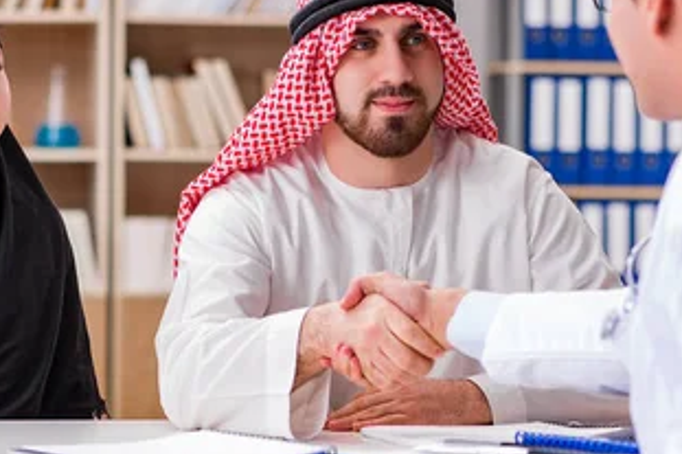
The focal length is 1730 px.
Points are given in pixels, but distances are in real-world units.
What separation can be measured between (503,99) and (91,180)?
149cm

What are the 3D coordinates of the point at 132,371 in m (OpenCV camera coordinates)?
(-0.69, 0.48, 5.76)

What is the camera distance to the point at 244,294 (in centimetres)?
267

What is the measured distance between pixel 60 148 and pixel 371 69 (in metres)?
3.14

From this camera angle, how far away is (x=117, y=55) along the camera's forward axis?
5768 mm

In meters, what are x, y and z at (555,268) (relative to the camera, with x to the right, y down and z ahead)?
(0.36, 0.07, 2.88)

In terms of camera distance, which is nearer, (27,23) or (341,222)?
(341,222)

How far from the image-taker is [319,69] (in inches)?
112

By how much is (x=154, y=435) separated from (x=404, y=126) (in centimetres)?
71

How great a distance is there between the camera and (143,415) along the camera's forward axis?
5783 mm

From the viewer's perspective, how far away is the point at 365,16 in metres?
2.83

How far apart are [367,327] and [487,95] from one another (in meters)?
4.07

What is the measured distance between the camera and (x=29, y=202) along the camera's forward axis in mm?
3205

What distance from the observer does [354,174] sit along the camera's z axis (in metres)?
2.88

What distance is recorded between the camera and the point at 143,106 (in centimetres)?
581

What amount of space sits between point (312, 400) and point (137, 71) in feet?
11.6

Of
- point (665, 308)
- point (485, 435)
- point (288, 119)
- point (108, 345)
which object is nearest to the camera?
point (665, 308)

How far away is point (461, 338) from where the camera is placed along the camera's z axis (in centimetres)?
200

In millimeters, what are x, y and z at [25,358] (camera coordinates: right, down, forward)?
(-550, 229, 3028)

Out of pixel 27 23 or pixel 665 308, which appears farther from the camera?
pixel 27 23

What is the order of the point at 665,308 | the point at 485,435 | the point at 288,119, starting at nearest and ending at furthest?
the point at 665,308, the point at 485,435, the point at 288,119

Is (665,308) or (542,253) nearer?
(665,308)

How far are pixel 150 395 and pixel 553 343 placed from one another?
3970 mm
